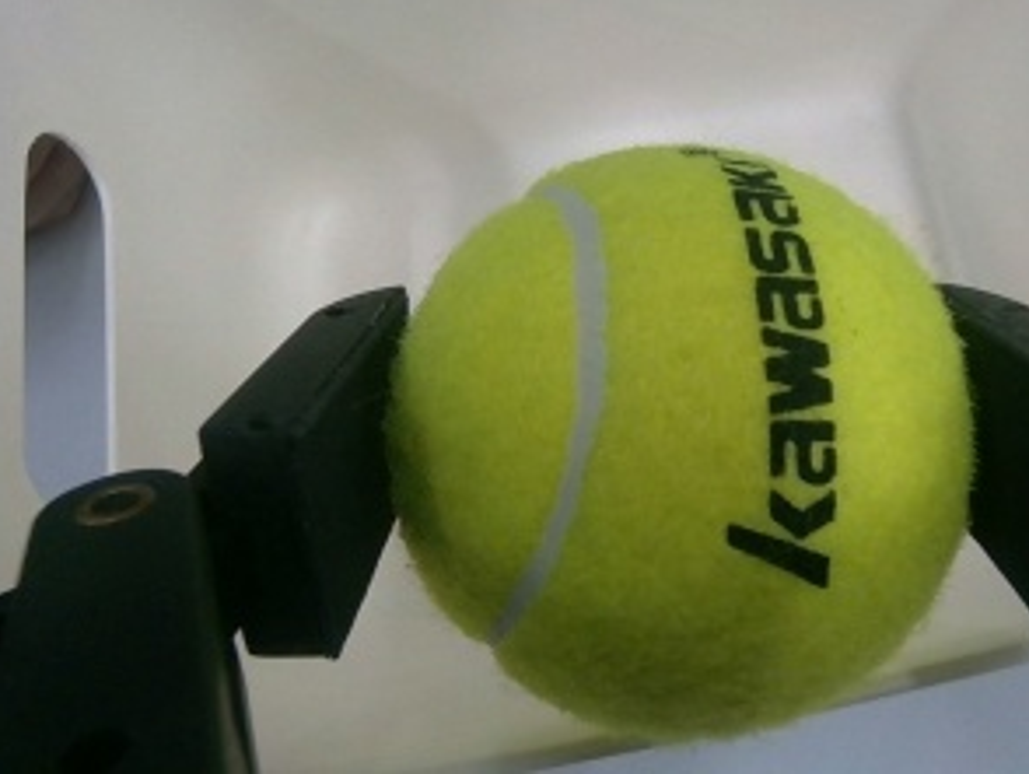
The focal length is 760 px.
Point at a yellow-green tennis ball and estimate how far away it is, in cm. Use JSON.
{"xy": [680, 425], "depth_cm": 6.9}
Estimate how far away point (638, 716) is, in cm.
7.8
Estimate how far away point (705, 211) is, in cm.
7.6
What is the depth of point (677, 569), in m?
0.069
